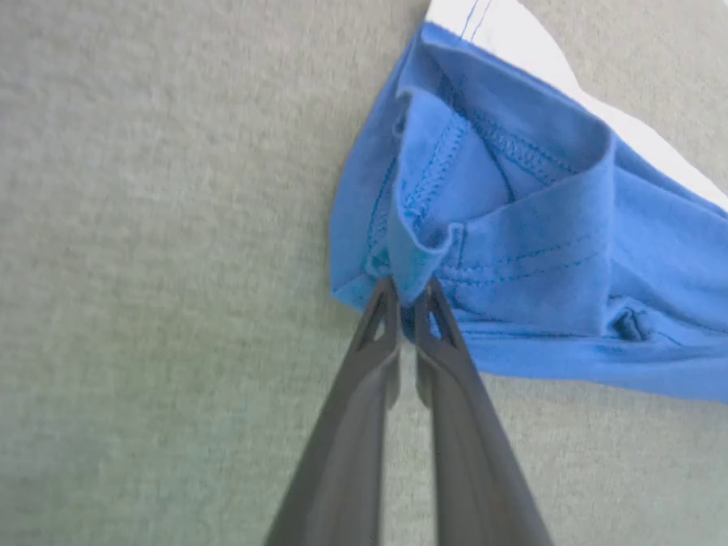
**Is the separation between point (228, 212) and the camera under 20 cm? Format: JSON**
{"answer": true}

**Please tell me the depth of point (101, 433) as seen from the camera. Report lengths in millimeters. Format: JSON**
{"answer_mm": 107}

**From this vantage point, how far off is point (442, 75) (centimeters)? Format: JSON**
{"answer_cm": 14}

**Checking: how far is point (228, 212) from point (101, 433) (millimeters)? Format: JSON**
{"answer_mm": 67}

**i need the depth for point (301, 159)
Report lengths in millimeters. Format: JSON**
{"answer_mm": 123}

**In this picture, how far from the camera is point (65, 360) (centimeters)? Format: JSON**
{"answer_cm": 10}

